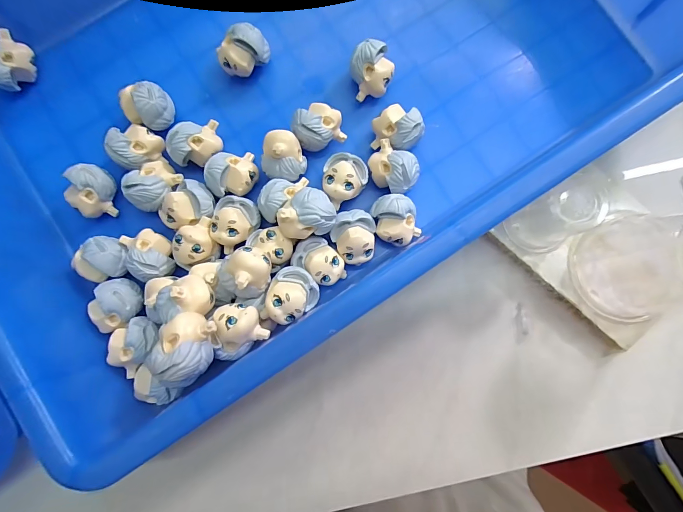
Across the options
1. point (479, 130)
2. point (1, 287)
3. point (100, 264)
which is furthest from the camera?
point (479, 130)

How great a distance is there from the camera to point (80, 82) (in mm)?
211

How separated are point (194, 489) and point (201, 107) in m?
0.214

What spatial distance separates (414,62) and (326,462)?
23.4 cm

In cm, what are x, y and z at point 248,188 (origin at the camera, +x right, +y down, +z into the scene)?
(-5.0, -3.7, 19.1)

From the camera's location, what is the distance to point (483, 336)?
0.655 feet

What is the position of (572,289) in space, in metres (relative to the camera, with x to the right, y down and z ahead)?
(0.126, 0.018, 0.192)

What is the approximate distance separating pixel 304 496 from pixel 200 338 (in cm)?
11.5

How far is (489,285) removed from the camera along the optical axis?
7.94 inches

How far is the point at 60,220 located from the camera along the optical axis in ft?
0.672

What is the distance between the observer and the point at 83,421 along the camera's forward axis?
0.501 ft

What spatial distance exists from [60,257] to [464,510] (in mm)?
337

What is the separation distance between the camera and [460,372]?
0.651 feet

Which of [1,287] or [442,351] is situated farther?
[442,351]

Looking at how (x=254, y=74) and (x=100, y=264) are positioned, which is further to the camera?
(x=254, y=74)

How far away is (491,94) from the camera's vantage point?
0.204 m

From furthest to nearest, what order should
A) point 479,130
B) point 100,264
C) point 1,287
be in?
point 479,130
point 100,264
point 1,287

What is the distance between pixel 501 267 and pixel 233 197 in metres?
0.154

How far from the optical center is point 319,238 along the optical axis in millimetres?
186

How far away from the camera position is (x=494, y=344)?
0.199m

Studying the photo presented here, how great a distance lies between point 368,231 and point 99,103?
17.8cm

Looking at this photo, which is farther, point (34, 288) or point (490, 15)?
point (490, 15)

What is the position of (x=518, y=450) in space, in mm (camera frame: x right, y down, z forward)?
(97, 106, 193)
